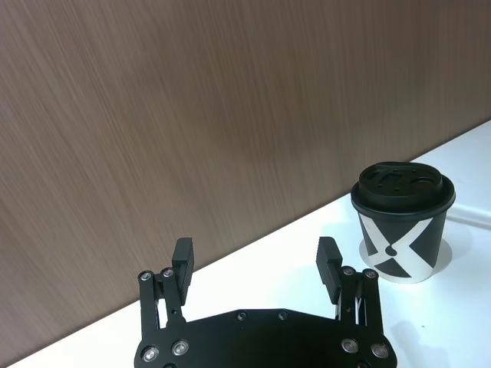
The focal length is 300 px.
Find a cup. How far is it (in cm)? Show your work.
Pixel: (403, 222)
Endpoints: (353, 206), (442, 232)
Size in the image = sqrt((442 - 353)^2 + (232 - 206)^2) = 93 px
Real size: about 8.3 cm
Distance from the camera = focal length * real size / size in the image = 300 * 8.3 / 93 = 26.8 cm
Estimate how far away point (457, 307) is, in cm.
27.1
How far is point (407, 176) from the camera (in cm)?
28.5
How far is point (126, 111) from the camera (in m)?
0.322
